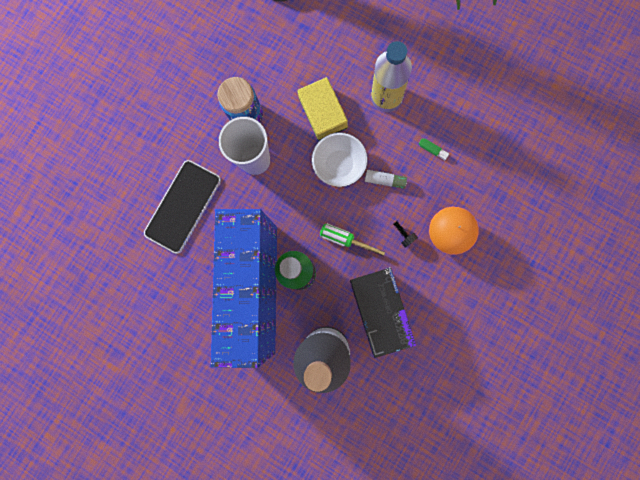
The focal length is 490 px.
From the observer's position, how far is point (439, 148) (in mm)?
856

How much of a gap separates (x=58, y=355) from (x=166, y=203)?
0.323 meters

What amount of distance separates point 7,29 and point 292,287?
29.54 inches

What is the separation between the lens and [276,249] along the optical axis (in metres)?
0.854

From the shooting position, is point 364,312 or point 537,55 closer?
point 364,312

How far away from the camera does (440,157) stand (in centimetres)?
86.2

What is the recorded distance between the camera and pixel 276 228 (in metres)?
0.855

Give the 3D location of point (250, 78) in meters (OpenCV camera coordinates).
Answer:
(-0.127, -0.295, 0.900)

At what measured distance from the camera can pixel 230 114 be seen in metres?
0.813

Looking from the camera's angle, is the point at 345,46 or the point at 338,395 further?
the point at 345,46

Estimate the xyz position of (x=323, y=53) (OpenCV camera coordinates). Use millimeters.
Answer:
(6, -340, 899)

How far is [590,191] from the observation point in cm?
84.7

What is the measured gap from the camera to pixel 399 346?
75.6cm

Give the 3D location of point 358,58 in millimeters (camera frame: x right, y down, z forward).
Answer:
(70, -330, 895)

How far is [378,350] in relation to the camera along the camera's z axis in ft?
2.484

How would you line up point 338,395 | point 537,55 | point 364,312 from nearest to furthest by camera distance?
point 364,312
point 338,395
point 537,55

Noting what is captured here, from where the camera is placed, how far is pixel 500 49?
0.884 m

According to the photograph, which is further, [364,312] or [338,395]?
[338,395]

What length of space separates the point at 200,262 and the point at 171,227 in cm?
8.0

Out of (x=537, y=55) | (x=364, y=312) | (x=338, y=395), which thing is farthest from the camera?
(x=537, y=55)

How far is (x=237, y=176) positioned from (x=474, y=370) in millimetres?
526

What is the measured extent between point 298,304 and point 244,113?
0.333m

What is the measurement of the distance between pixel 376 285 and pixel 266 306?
17.3 cm
